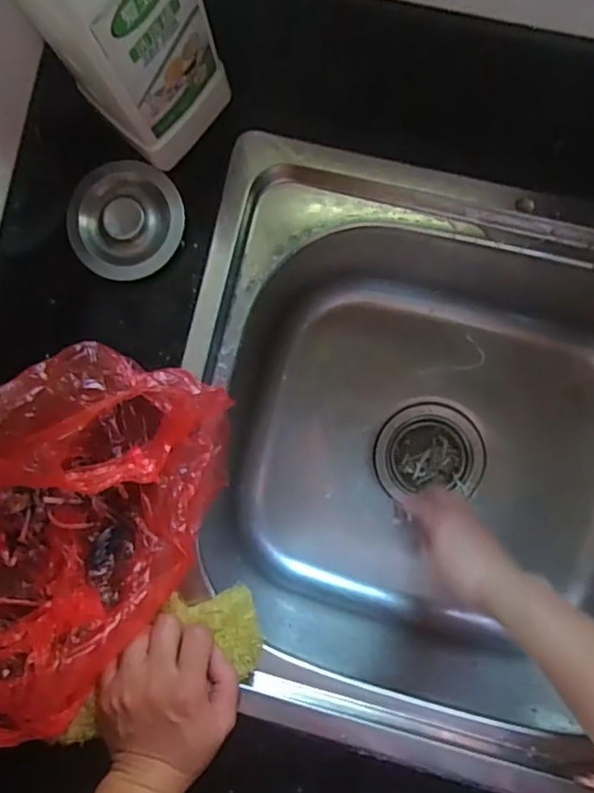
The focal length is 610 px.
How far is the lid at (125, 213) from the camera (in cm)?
43.0
